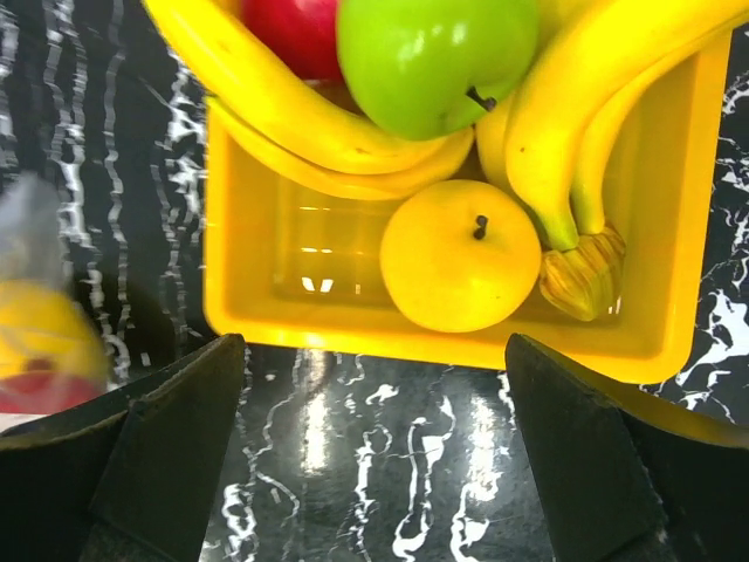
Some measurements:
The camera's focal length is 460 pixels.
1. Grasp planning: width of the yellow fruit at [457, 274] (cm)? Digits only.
8.0
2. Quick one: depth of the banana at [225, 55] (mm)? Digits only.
180
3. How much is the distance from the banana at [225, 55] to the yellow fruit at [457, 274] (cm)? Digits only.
13.4
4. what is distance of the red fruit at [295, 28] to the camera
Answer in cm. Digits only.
21.3
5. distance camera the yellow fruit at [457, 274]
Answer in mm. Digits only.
214
